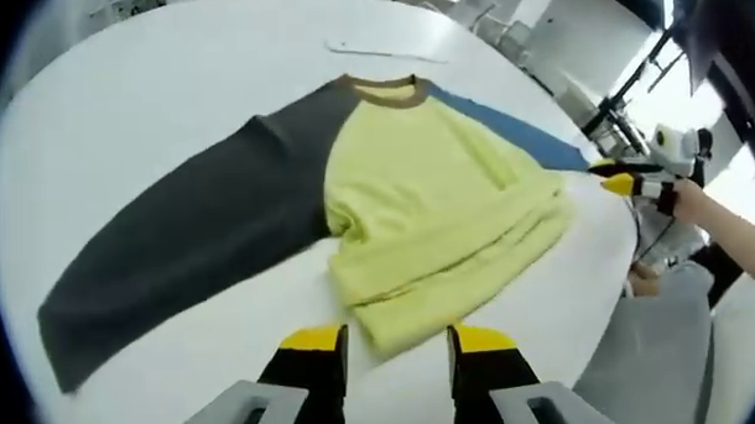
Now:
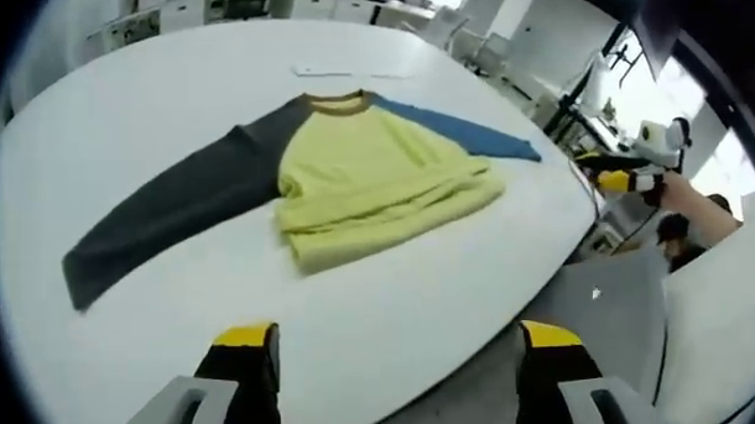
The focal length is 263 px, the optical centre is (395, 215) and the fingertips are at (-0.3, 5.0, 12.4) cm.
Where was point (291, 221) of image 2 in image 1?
[360, 289]
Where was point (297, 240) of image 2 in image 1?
[368, 313]
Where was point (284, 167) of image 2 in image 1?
[331, 187]
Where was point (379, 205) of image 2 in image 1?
[471, 249]
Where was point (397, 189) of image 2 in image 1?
[487, 223]
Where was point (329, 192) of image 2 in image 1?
[406, 232]
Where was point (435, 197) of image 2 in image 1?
[522, 231]
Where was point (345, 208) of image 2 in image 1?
[428, 256]
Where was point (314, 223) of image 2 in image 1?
[394, 286]
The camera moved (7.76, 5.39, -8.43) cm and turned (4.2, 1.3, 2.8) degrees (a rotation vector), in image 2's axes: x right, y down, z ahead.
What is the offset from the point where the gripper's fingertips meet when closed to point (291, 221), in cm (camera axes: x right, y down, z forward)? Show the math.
In image 1: (360, 289)
Lens distortion: small
Corrected for the turn = (360, 289) rotated by (-4.2, -1.3, -2.8) degrees = (357, 312)
Disparity in y = 312 − 221 = 91 px
Pixels from centre = 312 − 215 = 97 px
Depth = (focal length × move down − pixels from centre × move ahead) / disparity = (263 × 5.39 − 97 × (-8.43)) / 91 = (1417.57 − (-817.71)) / 91 = 2235.28 / 91 = 24.6 cm
Right of the camera ≈ -10.3 cm
Down from the camera ≈ 0.6 cm
Offset = (right, down, depth) − fingertips = (-10.3, 0.6, 24.6) − (-0.3, 5.0, 12.4) = (-10.0, -4.4, 12.2) cm
Between the fingers? no
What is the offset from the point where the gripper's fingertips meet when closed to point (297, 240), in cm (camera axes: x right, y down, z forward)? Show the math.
In image 1: (368, 313)
Lens distortion: small
Corrected for the turn = (368, 313) rotated by (-4.2, -1.3, -2.8) degrees = (366, 337)
Disparity in y = 337 − 240 = 97 px
Pixels from centre = 337 − 215 = 122 px
Depth = (focal length × move down − pixels from centre × move ahead) / disparity = (263 × 5.39 − 122 × (-8.43)) / 97 = (1417.57 − (-1028.46)) / 97 = 2446.03 / 97 = 25.2 cm
Right of the camera ≈ -10.0 cm
Down from the camera ≈ 2.5 cm
Offset = (right, down, depth) − fingertips = (-10.0, 2.5, 25.2) − (-0.3, 5.0, 12.4) = (-9.7, -2.5, 12.8) cm
Between the fingers? no
